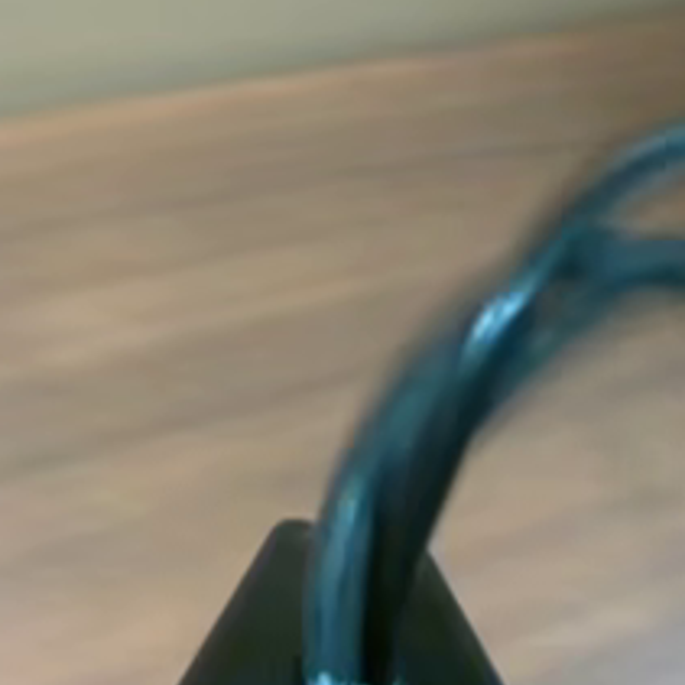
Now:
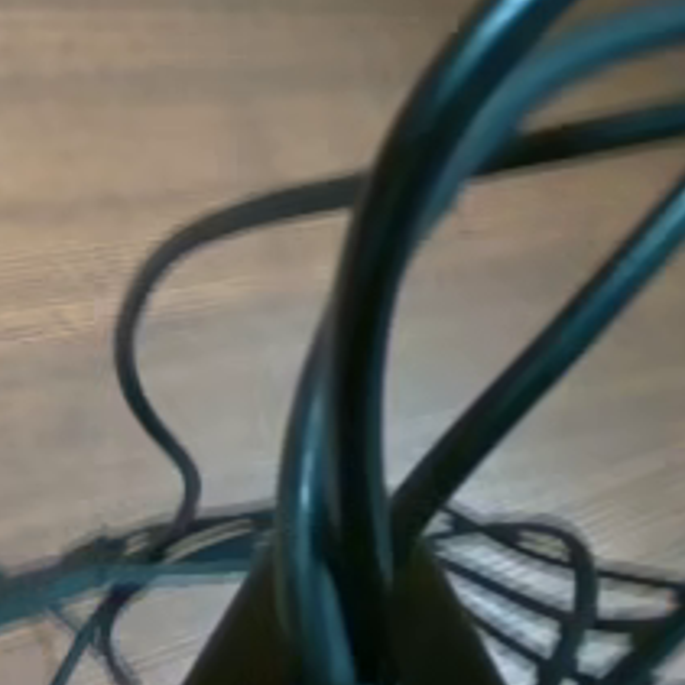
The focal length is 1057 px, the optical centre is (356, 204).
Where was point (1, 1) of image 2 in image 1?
[368, 375]
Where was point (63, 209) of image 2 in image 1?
[462, 561]
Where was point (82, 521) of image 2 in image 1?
out of view
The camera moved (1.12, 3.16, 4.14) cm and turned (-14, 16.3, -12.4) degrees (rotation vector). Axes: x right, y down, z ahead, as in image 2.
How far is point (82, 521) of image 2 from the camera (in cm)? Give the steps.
In image 1: out of view, so can't triangulate
Depth by eye ≈ 38.2 cm
